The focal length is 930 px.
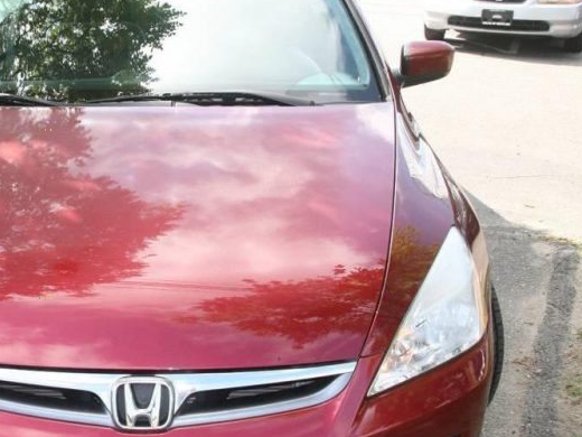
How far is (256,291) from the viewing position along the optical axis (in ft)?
7.33

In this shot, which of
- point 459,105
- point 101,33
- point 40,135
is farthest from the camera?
point 459,105

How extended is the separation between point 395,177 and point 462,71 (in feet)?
22.4

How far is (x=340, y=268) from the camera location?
2.33 m

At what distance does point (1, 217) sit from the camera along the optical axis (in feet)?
8.06

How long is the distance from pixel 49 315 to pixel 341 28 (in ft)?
6.06

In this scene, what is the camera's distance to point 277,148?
2.84m

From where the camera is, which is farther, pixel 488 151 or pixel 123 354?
pixel 488 151

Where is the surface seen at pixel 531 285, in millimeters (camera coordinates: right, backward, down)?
(1080, -4208, 300)

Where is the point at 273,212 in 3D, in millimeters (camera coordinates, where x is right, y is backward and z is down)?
(-47, -2520, -17)

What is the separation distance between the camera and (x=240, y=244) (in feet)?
7.81

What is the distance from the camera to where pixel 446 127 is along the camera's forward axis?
278 inches

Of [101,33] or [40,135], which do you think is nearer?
[40,135]

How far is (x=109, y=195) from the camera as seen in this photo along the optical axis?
101 inches

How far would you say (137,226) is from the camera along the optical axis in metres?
2.42

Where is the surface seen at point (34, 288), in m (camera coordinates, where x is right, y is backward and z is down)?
(-0.62, -2.20, 0.17)

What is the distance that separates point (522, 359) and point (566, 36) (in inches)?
286

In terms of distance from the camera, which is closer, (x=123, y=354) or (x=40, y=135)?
(x=123, y=354)

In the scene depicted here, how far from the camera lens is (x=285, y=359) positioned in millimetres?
2097

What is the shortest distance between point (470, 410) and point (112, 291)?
91 centimetres

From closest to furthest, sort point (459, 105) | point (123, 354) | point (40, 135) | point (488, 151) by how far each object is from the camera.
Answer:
point (123, 354), point (40, 135), point (488, 151), point (459, 105)

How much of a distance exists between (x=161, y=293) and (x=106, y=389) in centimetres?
29

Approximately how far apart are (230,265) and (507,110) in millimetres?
5814
